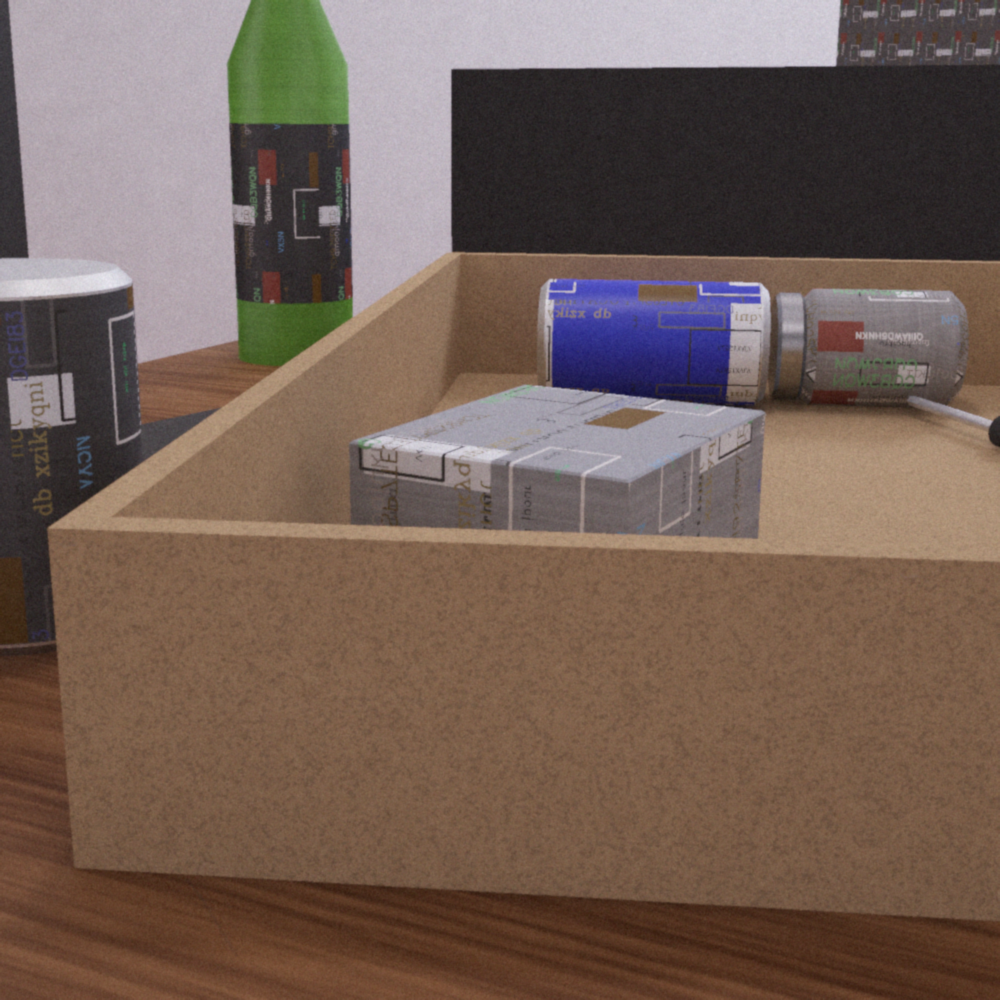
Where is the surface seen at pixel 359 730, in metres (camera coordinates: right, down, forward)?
(-0.028, 0.046, 0.285)

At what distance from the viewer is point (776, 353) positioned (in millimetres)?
752

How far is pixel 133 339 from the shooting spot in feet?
1.402

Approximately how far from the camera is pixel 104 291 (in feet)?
1.335

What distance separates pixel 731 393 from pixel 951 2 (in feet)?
4.978

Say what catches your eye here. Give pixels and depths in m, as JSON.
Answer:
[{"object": "can", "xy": [655, 339], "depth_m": 0.740}]

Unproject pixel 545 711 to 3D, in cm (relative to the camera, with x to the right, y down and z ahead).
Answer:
(0.9, 4.2, 28.0)

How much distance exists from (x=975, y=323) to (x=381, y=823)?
0.641m

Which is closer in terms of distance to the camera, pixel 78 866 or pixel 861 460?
pixel 78 866

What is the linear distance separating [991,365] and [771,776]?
61.8cm

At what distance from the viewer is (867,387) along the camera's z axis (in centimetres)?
74.7

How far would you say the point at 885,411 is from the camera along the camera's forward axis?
760mm

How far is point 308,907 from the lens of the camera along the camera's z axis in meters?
0.286

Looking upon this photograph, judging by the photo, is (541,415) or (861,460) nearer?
(541,415)

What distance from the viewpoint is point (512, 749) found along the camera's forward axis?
0.927ft

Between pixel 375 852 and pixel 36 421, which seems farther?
pixel 36 421

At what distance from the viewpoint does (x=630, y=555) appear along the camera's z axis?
0.270 m

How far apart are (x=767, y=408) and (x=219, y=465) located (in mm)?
459
